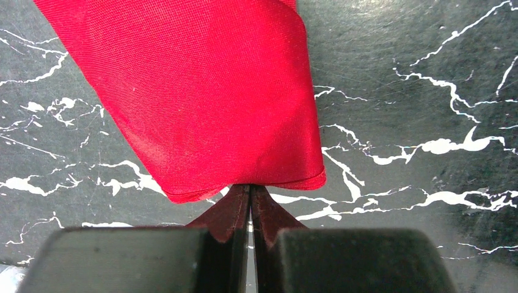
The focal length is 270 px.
The sideways correction needed to align the end effector with the red napkin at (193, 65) is 21 mm to the left.
